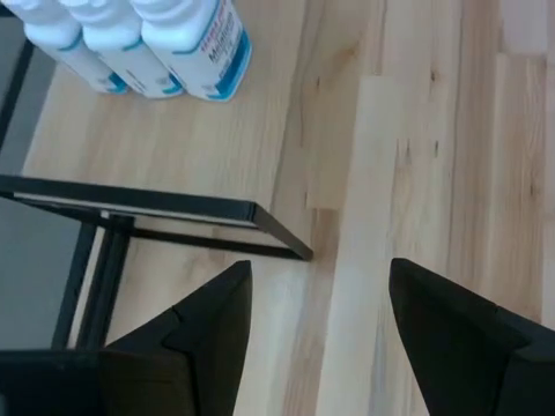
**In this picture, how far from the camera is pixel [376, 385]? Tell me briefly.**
32.0 centimeters from the camera.

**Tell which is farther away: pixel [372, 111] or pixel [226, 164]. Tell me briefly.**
Pixel [372, 111], I'd say.

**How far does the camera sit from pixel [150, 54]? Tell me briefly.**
22.1 centimeters.

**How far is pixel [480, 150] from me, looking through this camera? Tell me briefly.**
Pixel [480, 150] sits about 34.9 centimeters away.

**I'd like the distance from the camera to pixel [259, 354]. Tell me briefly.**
It's roughly 35.1 centimeters from the lens.

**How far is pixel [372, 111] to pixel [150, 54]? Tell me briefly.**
Best guess: 23.9 centimeters.

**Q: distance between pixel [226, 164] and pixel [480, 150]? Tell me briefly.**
Just about 25.1 centimeters.

